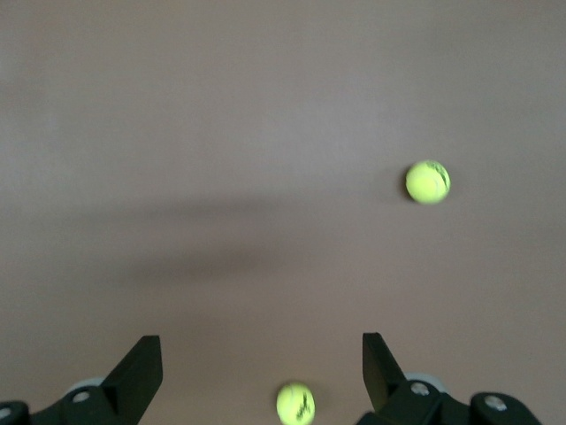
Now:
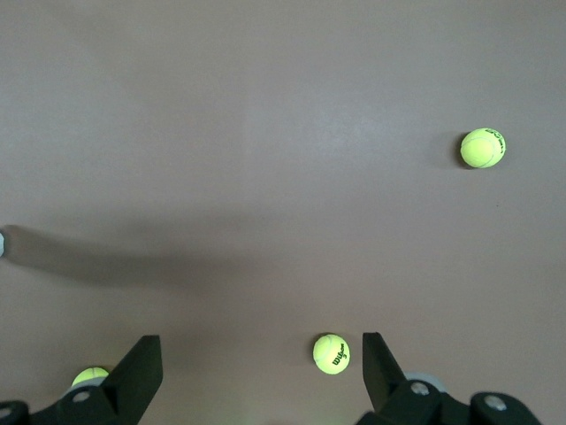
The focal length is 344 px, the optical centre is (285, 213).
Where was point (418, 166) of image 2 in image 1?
[365, 204]
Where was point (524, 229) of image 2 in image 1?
[481, 258]
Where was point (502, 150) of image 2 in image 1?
[447, 185]
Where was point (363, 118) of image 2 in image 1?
[303, 161]
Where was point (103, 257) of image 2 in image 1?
[49, 326]
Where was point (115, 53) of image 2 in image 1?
[38, 118]
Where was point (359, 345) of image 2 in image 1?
[322, 392]
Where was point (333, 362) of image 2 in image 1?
[297, 415]
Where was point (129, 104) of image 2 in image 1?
[59, 168]
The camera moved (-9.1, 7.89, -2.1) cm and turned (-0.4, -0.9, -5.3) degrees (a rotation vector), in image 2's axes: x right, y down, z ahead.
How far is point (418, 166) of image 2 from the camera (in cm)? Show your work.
Match in image 1: (365, 204)
Lens distortion: small
With the camera's turn undone = (365, 204) rotated by (0.4, 0.9, 5.3) degrees = (371, 209)
Disparity in x = 371 − 418 = -47 px
Pixels from centre = 371 − 285 = 86 px
Depth = (focal length × move right − pixels from centre × move ahead) / disparity = (344 × (-9.1) − 86 × (-2.1)) / (-47) = (-3130.4 − (-180.6)) / (-47) = -2949.8 / (-47) = 62.8 cm
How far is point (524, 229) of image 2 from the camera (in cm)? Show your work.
Match in image 1: (481, 258)
Lens distortion: small
With the camera's turn undone = (481, 258) rotated by (0.4, 0.9, 5.3) degrees = (483, 274)
Disparity in y = 274 − 229 = 45 px
Pixels from centre = 274 − 213 = 61 px
Depth = (focal length × move down − pixels from centre × move ahead) / disparity = (344 × 7.89 − 61 × (-2.1)) / 45 = (2714.16 − (-128.1)) / 45 = 2842.26 / 45 = 63.2 cm
